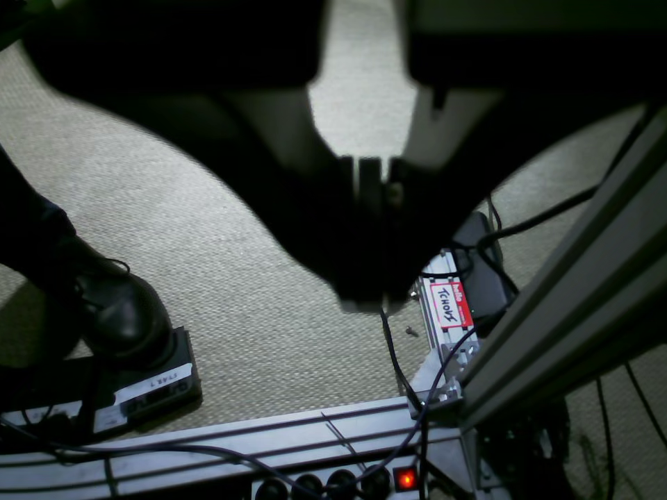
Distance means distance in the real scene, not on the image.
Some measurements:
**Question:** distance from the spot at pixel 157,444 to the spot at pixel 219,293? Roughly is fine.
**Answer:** 23 centimetres.

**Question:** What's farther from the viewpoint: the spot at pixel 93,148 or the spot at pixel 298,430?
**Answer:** The spot at pixel 93,148.

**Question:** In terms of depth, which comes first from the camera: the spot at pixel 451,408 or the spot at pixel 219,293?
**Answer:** The spot at pixel 451,408.

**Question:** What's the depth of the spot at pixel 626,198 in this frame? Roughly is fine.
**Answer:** 16 centimetres.

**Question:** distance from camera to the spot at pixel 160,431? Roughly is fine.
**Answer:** 53 centimetres.

